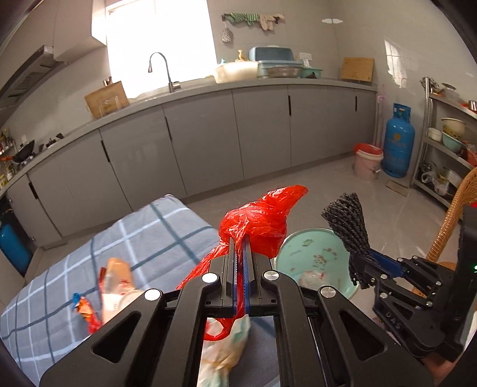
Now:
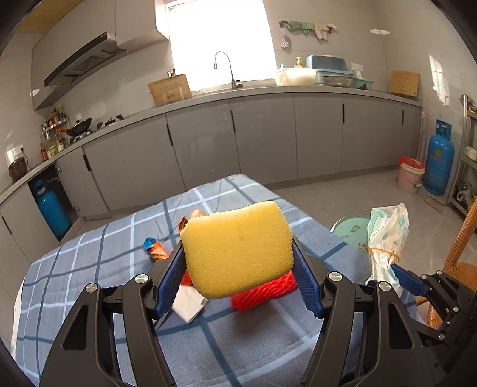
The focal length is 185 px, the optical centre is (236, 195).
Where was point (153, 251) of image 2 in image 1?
[80, 310]
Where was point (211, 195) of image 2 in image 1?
[134, 229]
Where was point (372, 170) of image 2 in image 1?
[326, 159]
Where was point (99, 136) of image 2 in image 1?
[40, 160]
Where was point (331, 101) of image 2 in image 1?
[275, 94]
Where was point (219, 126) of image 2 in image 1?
[155, 135]
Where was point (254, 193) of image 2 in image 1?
[178, 224]
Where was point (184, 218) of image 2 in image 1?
[103, 267]
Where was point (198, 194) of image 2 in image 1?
[122, 229]
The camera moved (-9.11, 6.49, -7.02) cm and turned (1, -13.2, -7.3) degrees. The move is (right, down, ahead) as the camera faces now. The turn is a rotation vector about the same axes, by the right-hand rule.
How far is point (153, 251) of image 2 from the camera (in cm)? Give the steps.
Same point in image 1: (80, 310)
Lens distortion: too large to triangulate
Depth by eye ≈ 30.9 cm
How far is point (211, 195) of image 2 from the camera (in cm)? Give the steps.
Same point in image 1: (134, 229)
Lens distortion: too large to triangulate
Depth by eye ≈ 51.3 cm
